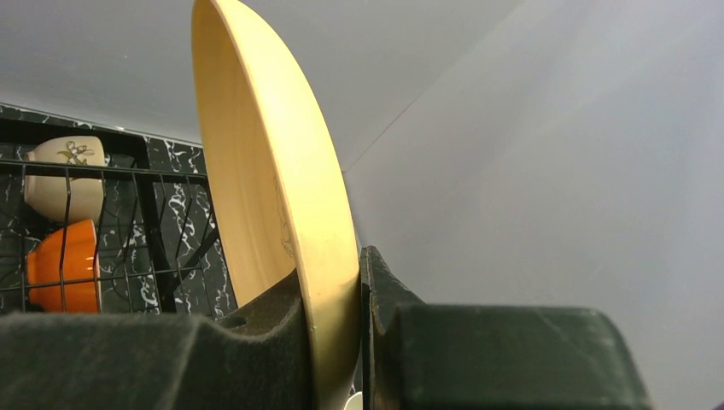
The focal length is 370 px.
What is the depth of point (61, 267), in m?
0.366
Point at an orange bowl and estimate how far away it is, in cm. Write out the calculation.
Pixel: (81, 292)
Edges: (28, 270), (97, 265)
Apparent span = √((97 - 28)² + (270 - 265)²) = 69 px
Actual span ≈ 6.7 cm
Depth = focal length × actual span / apparent span = 370 × 6.7 / 69 = 35.9 cm
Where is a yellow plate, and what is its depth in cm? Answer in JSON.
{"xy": [294, 174], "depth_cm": 9.3}
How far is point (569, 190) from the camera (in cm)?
58.8
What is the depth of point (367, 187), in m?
0.915
